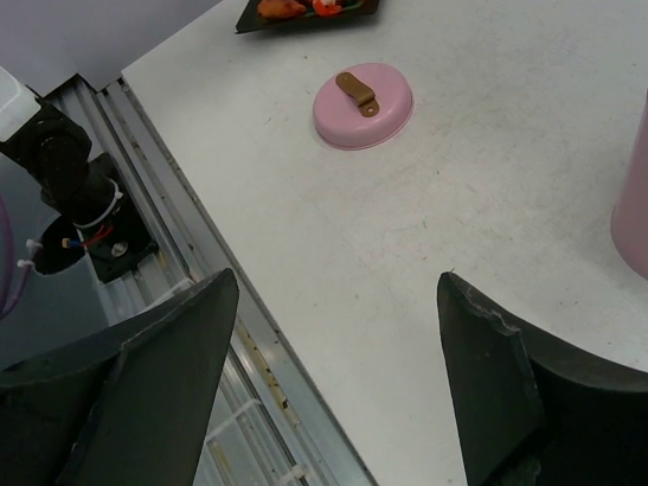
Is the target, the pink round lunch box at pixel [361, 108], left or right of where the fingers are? right
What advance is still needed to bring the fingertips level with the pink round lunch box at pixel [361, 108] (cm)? 31.3
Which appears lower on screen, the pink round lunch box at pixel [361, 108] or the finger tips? the finger tips
